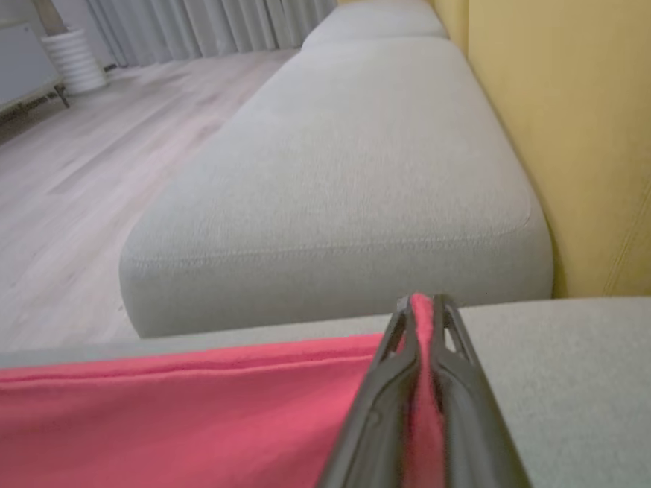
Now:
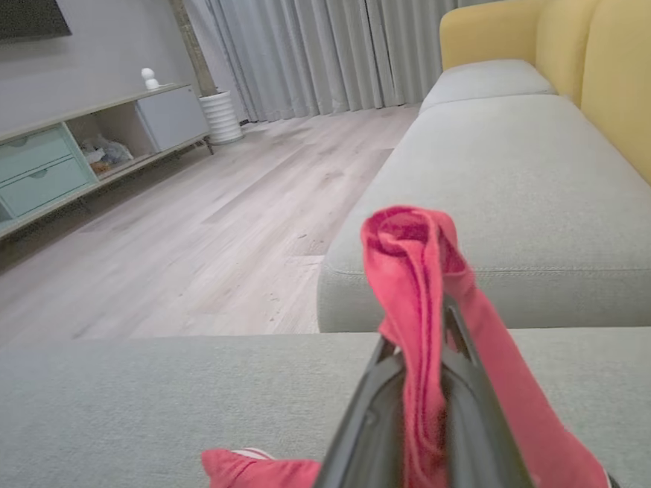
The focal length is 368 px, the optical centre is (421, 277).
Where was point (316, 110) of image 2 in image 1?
[198, 52]
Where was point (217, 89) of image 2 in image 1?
[66, 27]
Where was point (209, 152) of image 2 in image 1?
[64, 105]
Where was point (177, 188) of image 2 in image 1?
[20, 152]
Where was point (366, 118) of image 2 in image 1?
[256, 61]
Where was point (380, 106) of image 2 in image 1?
[274, 47]
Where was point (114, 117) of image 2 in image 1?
out of view
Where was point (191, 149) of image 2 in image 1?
[41, 102]
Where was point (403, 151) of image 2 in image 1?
[252, 102]
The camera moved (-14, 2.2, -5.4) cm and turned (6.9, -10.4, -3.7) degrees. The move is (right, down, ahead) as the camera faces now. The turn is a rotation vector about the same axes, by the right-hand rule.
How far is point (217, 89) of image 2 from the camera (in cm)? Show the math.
Match in image 1: (66, 27)
Lens distortion: too large to triangulate
Depth: about 289.1 cm
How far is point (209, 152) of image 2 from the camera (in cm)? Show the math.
Match in image 1: (64, 105)
Lens distortion: too large to triangulate
Depth: about 273.2 cm
